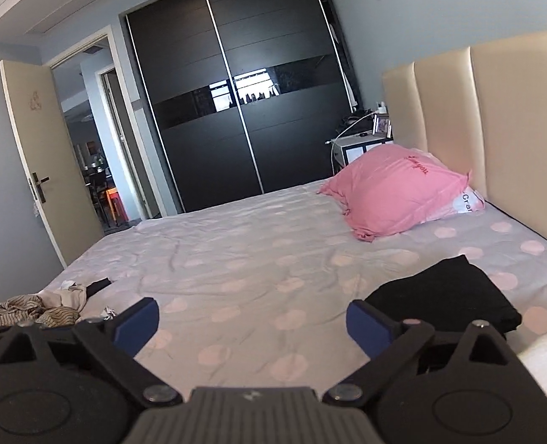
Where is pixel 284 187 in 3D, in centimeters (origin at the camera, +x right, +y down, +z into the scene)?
(9.2, -29.8, 272.5)

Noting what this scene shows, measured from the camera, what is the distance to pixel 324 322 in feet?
2.130

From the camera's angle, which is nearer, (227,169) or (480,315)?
(480,315)

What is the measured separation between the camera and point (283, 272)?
899 mm

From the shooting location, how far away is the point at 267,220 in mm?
1363

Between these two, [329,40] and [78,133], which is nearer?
[329,40]

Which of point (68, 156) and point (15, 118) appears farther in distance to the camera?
point (68, 156)

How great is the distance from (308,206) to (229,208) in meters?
0.500

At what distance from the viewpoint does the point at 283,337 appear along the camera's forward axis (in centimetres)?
63.3

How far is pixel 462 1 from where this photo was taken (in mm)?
748

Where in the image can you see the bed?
[241,264]

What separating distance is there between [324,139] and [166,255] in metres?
1.779

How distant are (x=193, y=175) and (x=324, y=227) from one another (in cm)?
188.0

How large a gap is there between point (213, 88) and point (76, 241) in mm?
1803

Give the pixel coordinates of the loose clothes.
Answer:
[27, 308]

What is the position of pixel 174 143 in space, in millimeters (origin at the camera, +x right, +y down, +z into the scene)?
(-876, -704, 2649)

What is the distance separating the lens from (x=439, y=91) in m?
1.030

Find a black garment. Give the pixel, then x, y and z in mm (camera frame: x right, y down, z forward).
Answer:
[448,297], at (303, 128, 472)

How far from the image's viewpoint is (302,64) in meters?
2.391

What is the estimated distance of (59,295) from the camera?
89.8cm
